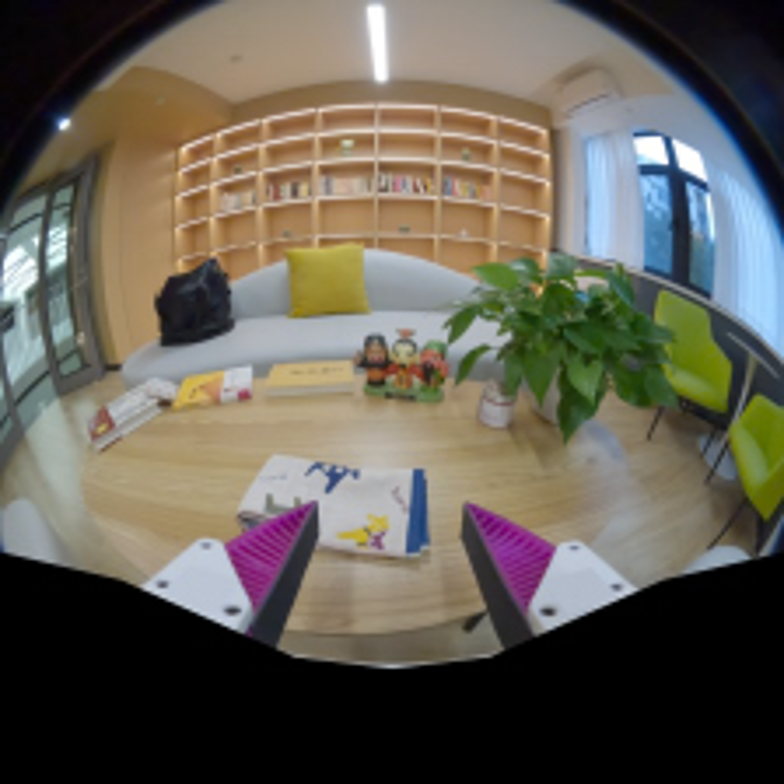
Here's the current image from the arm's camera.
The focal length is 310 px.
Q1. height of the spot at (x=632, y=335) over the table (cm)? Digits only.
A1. 24.4

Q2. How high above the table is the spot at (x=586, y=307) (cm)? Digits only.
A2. 26.0

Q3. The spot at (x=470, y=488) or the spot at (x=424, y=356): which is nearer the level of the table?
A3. spot at (x=470, y=488)

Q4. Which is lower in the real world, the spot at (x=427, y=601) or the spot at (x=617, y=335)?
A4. spot at (x=427, y=601)

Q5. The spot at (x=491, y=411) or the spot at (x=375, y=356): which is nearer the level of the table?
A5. spot at (x=491, y=411)

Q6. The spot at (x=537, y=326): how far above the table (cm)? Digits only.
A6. 21.5

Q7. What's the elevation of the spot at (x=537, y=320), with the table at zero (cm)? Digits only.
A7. 22.4

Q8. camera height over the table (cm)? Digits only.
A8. 33.1

